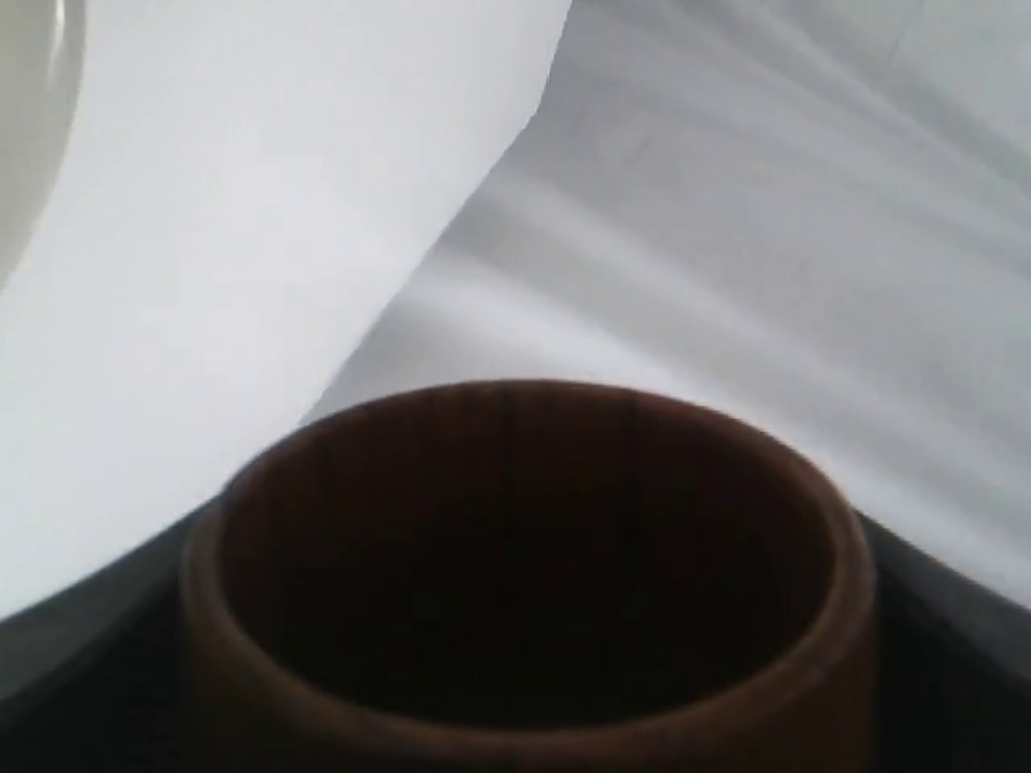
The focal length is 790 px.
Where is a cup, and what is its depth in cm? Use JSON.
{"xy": [522, 566], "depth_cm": 12.5}
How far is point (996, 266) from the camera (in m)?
0.951
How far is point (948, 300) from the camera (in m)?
0.909
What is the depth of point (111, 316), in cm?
27.8
